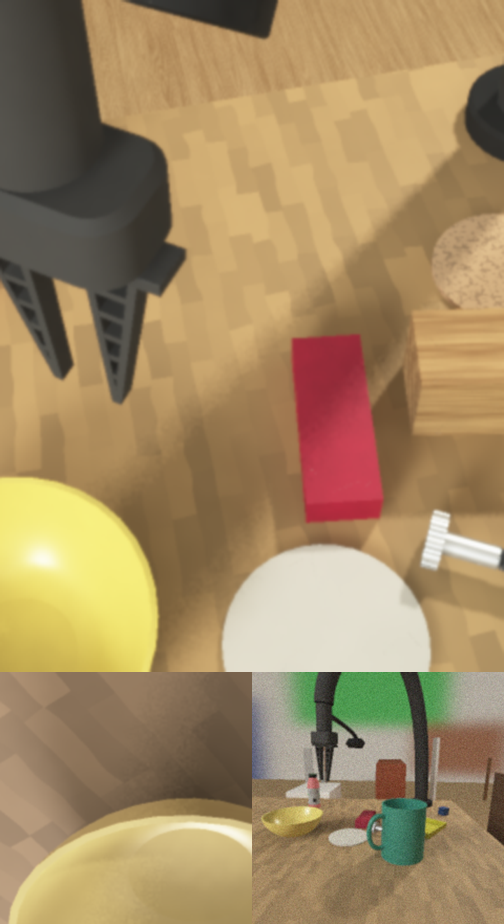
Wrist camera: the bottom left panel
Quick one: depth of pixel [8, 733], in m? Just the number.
0.269
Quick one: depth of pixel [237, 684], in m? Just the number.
0.243
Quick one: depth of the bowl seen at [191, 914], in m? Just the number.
0.316
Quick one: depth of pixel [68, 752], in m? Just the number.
0.271
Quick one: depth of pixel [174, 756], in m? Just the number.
0.266
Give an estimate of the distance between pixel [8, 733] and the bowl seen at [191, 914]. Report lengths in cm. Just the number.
12.4
